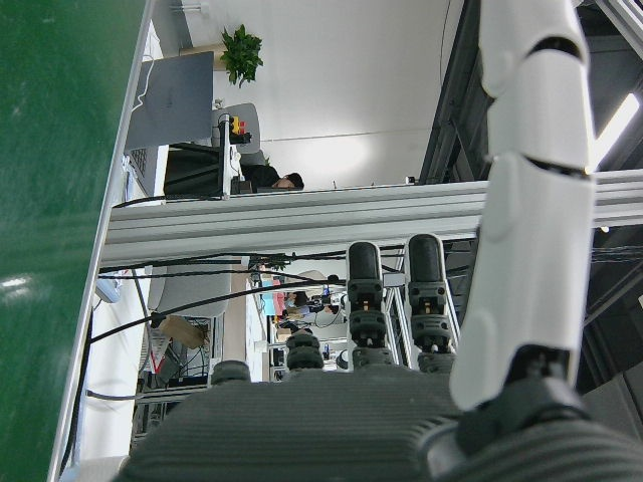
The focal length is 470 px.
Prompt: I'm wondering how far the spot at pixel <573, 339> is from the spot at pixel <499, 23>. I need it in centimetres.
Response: 6.9 centimetres

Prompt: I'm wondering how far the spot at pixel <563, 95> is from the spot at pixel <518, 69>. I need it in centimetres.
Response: 1.2 centimetres

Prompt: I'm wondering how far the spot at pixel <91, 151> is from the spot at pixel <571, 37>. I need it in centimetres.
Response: 32.5 centimetres

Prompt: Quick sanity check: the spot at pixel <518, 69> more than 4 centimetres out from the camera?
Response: Yes

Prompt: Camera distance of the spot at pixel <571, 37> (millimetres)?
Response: 89 millimetres

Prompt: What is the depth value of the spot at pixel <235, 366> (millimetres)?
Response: 176 millimetres

